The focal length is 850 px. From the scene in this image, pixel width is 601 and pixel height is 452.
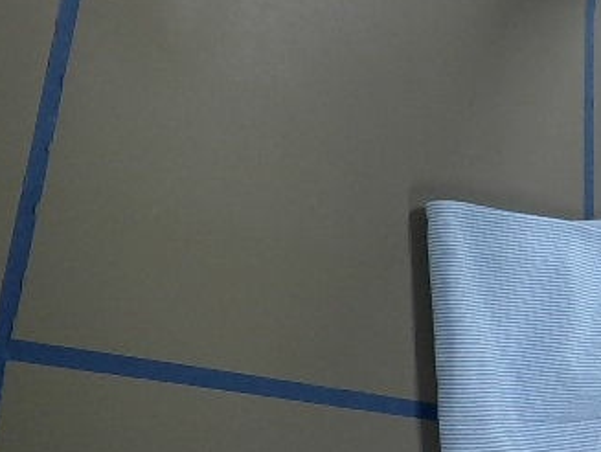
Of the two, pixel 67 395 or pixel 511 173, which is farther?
pixel 511 173

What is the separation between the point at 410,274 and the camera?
21.13 inches

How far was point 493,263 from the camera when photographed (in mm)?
557

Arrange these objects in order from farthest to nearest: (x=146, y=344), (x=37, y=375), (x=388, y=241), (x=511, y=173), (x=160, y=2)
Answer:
1. (x=511, y=173)
2. (x=388, y=241)
3. (x=160, y=2)
4. (x=146, y=344)
5. (x=37, y=375)

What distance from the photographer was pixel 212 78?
0.480 metres

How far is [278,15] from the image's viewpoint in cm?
51.1

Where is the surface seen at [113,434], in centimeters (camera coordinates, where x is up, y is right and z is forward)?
(-10.2, -9.2, 42.1)

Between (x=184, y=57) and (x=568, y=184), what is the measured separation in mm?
306

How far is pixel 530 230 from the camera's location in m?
0.582

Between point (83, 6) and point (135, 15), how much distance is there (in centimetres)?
2.9

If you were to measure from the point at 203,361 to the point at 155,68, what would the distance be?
16.0 centimetres

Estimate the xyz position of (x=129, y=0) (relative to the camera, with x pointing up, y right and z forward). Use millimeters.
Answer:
(124, -94, 459)

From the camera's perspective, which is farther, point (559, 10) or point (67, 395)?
point (559, 10)

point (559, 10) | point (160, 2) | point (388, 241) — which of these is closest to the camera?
point (160, 2)

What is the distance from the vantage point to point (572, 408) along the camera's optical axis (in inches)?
22.70

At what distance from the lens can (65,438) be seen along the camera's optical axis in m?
0.409

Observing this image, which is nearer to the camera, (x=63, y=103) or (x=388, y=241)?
(x=63, y=103)

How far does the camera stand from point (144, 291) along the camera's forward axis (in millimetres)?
440

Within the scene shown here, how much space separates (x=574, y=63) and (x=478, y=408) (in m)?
0.279

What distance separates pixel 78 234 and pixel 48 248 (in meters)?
0.017

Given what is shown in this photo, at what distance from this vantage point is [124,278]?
436 millimetres

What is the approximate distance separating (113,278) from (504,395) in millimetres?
258

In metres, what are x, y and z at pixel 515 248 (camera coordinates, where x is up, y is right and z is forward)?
(-0.014, 0.139, 0.569)
